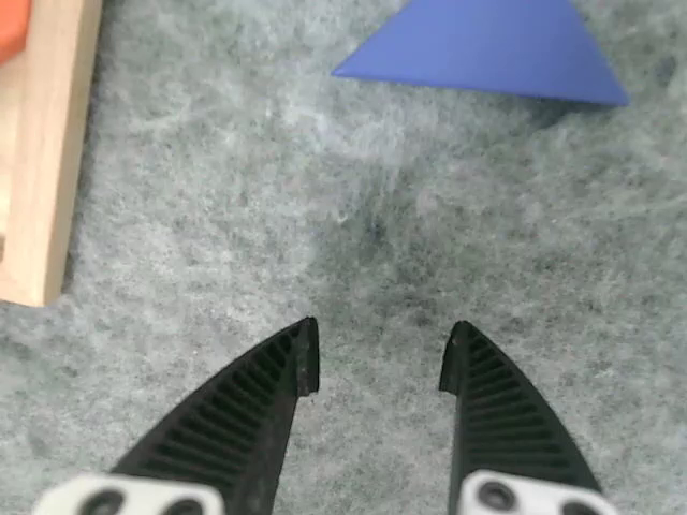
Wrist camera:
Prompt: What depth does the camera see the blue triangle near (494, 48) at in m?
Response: 0.105 m

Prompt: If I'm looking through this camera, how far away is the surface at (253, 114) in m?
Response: 0.115 m

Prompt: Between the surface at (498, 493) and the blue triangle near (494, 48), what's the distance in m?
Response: 0.087 m

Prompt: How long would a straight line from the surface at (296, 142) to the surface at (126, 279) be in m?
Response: 0.057 m

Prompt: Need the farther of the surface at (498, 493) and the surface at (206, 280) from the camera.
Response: the surface at (206, 280)

